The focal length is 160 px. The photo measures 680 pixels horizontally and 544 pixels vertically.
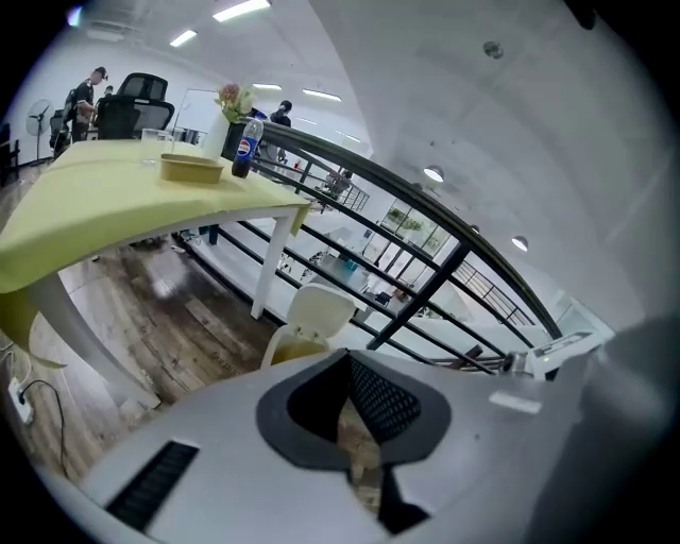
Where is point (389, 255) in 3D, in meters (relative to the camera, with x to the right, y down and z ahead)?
(2.166, -0.730, 7.159)

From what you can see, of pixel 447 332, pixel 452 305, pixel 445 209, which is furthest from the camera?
pixel 452 305

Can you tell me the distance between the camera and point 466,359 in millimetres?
865

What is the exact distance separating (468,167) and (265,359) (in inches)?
209.66

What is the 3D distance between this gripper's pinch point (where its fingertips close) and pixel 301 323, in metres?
0.457

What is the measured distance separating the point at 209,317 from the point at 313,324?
27.31 inches

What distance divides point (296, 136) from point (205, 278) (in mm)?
1038

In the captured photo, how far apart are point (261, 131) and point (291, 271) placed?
3.549m

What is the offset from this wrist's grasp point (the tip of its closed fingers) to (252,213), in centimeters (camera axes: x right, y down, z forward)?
(-24.8, -21.0, 27.3)

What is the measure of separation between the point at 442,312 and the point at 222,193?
1023 millimetres

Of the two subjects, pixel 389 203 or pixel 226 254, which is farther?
pixel 389 203

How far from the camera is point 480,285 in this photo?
4.959 meters

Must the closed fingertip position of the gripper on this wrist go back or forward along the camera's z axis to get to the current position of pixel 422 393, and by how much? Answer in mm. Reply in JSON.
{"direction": "back", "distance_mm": 61}

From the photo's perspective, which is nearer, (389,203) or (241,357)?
(241,357)

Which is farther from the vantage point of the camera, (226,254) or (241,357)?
(226,254)

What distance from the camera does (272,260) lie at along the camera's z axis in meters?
0.704

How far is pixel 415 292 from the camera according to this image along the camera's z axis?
30.32 inches

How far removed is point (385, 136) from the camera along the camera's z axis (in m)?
3.148

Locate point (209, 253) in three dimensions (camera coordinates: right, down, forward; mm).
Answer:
(-971, -133, 980)

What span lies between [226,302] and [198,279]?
27.9 centimetres

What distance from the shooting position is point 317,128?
3987 millimetres

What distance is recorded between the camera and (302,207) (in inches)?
24.38

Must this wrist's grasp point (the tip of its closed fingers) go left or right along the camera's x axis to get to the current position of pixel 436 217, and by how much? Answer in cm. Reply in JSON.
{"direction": "right", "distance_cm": 38.7}

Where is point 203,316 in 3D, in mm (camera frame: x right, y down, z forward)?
(-782, 253, 723)

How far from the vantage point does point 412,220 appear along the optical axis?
20.670 feet

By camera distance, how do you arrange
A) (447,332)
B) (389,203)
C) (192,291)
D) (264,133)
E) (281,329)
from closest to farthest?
1. (281,329)
2. (264,133)
3. (192,291)
4. (447,332)
5. (389,203)

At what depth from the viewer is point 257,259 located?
97.5 cm
